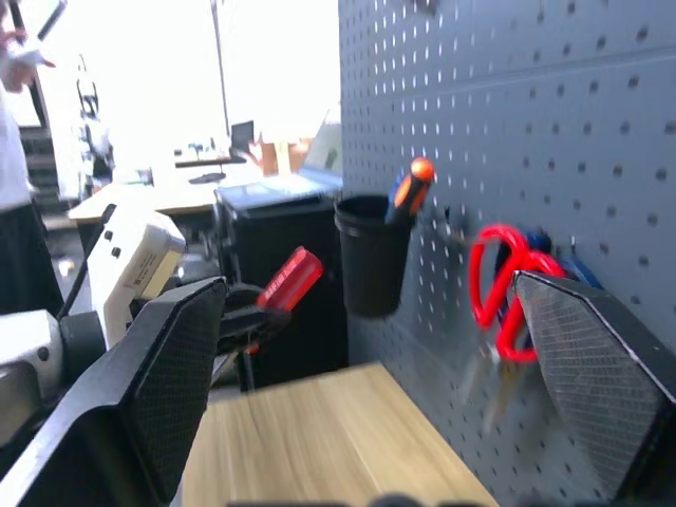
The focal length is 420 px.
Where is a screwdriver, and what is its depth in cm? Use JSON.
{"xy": [412, 190], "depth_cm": 36.4}
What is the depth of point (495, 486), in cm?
39.7
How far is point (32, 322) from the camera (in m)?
0.242
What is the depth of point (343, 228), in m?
0.397
